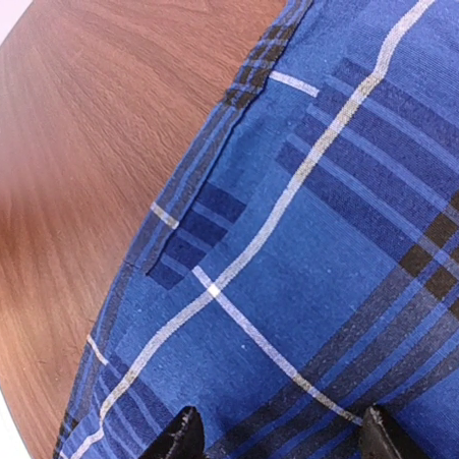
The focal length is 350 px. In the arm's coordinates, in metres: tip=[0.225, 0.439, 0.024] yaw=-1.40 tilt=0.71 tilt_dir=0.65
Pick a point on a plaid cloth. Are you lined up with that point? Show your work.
Plaid cloth: pixel (369, 233)
Spot straight below the gripper: (282, 427)
Gap right in the picture ≈ 0.028 m
Gap up in the picture ≈ 0.055 m
Picture right, in the arm's axes = (cos(yaw), sin(yaw)) = (cos(-1.40), sin(-1.40)) = (0.170, -0.985)
Picture up, in the arm's axes = (-sin(yaw), cos(yaw)) = (0.985, 0.170)
Move = gap right * picture right + gap up * picture up = 0.028 * (0.170, -0.985) + 0.055 * (0.985, 0.170) = (0.059, -0.018) m
Target = tip + move = (0.225, 0.439) + (0.059, -0.018) = (0.284, 0.421) m
Length of the move = sqrt(0.059^2 + (-0.018)^2) = 0.062 m
Lined up (within 0.02 m)? 0.062 >= 0.02, so no
